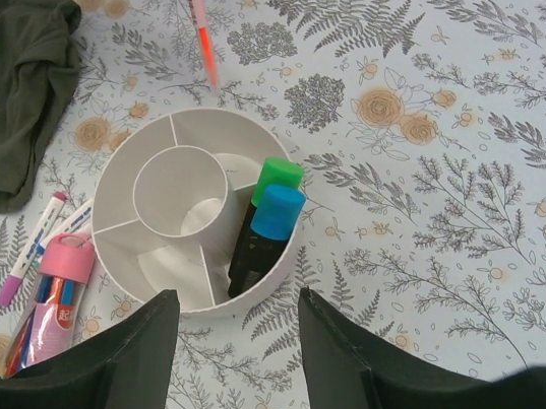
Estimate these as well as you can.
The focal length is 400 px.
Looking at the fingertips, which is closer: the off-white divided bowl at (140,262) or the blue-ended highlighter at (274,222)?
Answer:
The blue-ended highlighter
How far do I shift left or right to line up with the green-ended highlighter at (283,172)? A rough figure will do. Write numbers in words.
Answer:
Three centimetres to the right
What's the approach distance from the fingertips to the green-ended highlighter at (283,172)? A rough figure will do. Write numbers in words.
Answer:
Eleven centimetres
